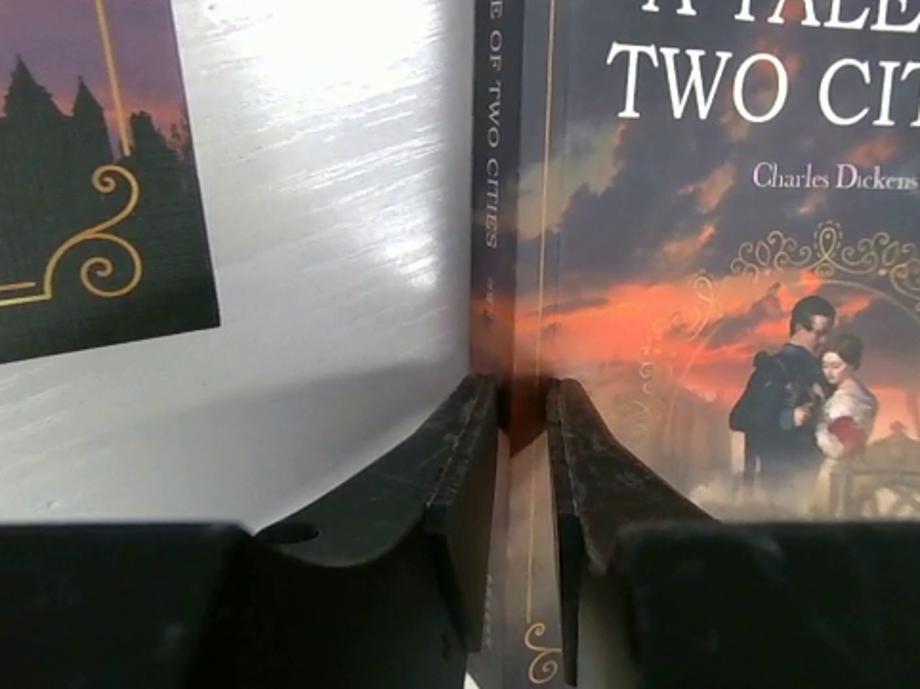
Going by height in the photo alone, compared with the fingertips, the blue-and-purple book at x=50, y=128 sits higher.
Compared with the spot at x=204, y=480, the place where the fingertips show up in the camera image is higher.
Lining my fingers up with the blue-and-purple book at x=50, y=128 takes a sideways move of 55 mm left.
